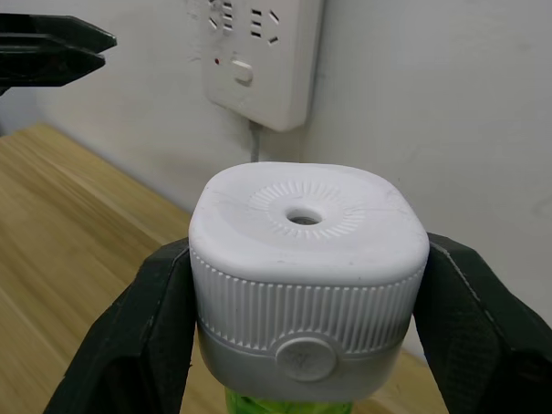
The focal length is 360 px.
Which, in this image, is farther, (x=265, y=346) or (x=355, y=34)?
(x=355, y=34)

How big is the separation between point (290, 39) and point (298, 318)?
0.183 meters

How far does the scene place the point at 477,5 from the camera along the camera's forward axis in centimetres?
17.1

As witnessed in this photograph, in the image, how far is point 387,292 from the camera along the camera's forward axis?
0.233 ft

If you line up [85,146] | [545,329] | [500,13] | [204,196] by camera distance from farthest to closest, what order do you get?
[85,146]
[500,13]
[204,196]
[545,329]

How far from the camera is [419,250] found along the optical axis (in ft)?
0.249

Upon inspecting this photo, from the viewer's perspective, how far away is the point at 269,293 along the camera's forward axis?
0.228 ft

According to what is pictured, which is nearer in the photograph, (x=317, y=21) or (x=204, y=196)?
(x=204, y=196)

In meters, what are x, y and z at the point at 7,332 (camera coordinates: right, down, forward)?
(-0.228, 0.107, 0.298)

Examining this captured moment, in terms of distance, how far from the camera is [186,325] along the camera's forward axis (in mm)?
82

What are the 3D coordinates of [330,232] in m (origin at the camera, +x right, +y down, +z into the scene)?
(0.012, 0.006, 0.081)

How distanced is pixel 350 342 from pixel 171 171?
38.4cm

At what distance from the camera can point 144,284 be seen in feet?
0.238

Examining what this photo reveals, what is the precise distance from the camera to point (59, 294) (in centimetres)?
33.0

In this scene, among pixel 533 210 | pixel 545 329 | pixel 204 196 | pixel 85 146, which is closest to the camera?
pixel 545 329

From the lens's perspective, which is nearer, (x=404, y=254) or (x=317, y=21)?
(x=404, y=254)

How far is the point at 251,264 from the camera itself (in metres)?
0.069

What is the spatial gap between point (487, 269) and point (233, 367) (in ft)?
0.193

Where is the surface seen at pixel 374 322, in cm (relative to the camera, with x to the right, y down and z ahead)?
(2.0, 2.3, 7.3)

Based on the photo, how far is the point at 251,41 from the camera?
22.6 cm

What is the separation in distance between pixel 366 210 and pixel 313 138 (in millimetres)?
182

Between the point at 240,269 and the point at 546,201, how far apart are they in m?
0.197

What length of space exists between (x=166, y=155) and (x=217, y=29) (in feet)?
0.676
